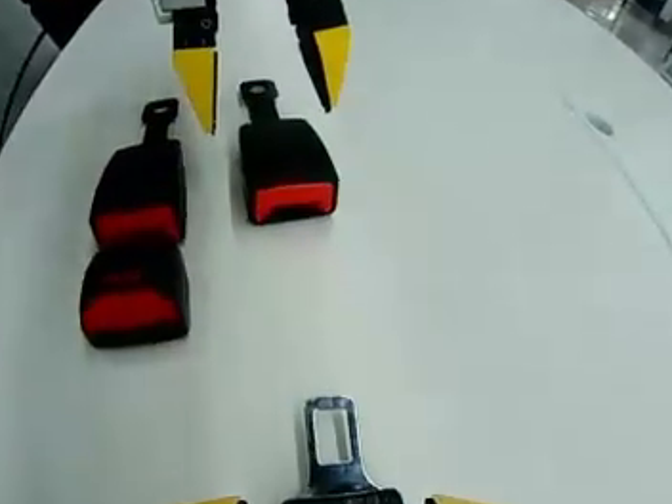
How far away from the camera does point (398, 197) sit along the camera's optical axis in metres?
0.27

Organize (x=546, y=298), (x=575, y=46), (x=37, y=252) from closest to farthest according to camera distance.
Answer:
(x=37, y=252) → (x=546, y=298) → (x=575, y=46)

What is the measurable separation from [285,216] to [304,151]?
39 mm

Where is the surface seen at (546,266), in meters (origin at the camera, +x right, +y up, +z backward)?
(0.146, -0.004, -0.255)

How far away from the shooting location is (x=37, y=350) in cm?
16.5

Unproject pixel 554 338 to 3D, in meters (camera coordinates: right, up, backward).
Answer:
(0.135, -0.047, -0.218)

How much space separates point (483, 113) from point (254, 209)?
259 millimetres

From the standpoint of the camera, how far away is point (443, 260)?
240 mm

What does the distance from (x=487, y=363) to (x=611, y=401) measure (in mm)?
97

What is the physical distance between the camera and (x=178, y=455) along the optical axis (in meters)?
0.15

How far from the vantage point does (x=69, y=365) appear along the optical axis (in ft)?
0.54

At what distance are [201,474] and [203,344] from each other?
0.205 ft

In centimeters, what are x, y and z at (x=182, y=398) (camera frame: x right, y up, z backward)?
(-7.0, -6.4, -16.5)

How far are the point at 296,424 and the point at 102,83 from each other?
36.1 centimetres

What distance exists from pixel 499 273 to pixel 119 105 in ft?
1.07

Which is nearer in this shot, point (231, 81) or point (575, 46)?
point (231, 81)

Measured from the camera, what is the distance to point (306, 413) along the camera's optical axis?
0.17 meters

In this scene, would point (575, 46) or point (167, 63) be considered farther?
point (575, 46)

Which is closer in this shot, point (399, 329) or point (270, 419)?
point (270, 419)

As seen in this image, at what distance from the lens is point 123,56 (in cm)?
36.0

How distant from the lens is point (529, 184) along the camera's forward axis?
31.1 centimetres

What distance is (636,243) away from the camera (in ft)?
1.00

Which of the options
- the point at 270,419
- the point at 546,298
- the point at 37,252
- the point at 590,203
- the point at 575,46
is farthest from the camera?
the point at 575,46
